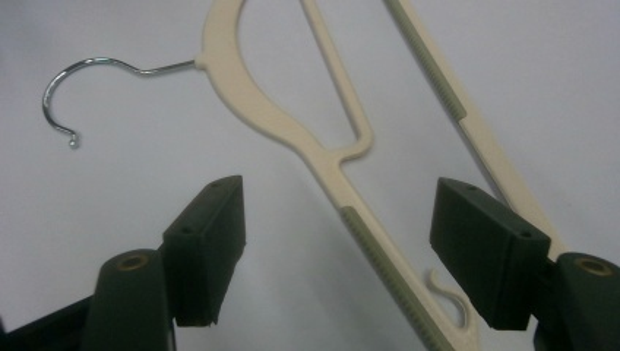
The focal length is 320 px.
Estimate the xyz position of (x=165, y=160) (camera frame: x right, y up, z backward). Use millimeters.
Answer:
(-68, 7, -151)

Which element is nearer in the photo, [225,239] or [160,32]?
[225,239]

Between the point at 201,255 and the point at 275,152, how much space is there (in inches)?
3.62

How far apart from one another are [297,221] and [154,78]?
10.9cm

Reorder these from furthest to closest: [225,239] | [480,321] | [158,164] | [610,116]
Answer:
[610,116] > [158,164] > [480,321] > [225,239]

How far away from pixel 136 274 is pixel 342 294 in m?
0.089

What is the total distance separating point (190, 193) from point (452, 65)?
0.158 metres

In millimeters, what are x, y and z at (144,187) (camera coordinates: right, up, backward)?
(-76, -6, -145)

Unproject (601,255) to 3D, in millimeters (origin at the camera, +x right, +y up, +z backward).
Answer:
(131, -36, -142)

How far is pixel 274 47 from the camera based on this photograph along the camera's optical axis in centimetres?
18.1

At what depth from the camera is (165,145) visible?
154 millimetres

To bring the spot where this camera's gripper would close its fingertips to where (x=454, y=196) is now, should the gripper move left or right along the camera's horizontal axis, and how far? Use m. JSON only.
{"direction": "right", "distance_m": 0.032}

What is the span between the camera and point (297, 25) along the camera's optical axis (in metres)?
0.188

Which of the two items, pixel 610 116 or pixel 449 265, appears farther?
pixel 610 116

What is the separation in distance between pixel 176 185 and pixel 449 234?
11.7 centimetres

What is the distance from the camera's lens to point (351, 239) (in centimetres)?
14.0

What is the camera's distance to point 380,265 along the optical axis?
5.28 inches

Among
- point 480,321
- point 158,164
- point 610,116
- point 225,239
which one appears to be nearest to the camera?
point 225,239

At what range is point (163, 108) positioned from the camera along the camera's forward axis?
0.162 metres

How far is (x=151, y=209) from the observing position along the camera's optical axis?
0.141 m

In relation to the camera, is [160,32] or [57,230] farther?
[160,32]

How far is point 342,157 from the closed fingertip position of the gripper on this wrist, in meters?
0.044

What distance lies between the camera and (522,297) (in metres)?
0.070

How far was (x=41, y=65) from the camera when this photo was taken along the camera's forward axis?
0.169 metres

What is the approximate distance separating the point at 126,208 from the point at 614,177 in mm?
235

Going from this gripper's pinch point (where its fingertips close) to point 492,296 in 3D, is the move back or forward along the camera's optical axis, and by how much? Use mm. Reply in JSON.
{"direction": "back", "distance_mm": 39}

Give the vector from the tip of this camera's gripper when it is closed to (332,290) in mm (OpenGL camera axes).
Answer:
(1, -41, -19)
